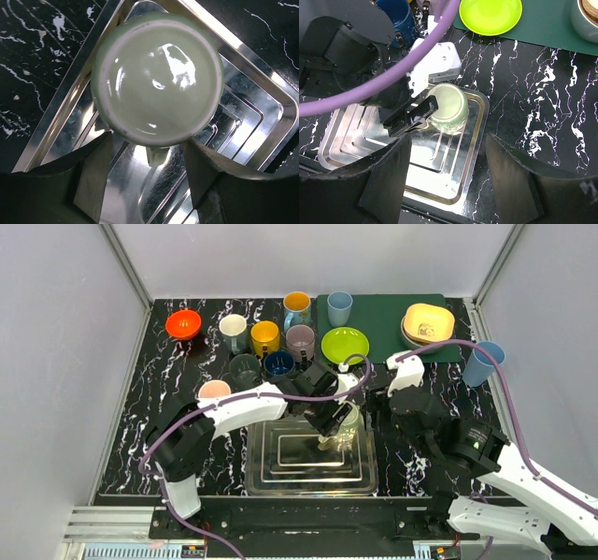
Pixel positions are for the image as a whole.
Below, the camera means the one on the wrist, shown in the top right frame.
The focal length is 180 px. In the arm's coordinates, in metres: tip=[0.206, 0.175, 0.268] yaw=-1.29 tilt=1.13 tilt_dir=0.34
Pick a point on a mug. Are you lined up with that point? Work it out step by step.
Mug: at (447, 108)
Going straight down, the gripper lands at: (464, 152)
Error right in the image ~ -0.023 m
Error up in the image ~ 0.071 m
Image right, in the arm's axes = (cos(yaw), sin(yaw)) = (cos(-1.29), sin(-1.29)) = (0.277, -0.961)
Image up, in the arm's axes = (-sin(yaw), cos(yaw)) = (0.961, 0.277)
Move = error right * image right + error up * image up = -0.023 * (0.277, -0.961) + 0.071 * (0.961, 0.277) = (0.062, 0.042) m
Goal = tip + move = (0.206, 0.175) + (0.062, 0.042) = (0.268, 0.217) m
Distance to move = sqrt(0.062**2 + 0.042**2) = 0.075 m
Lined up (within 0.02 m)? 0.075 >= 0.02, so no
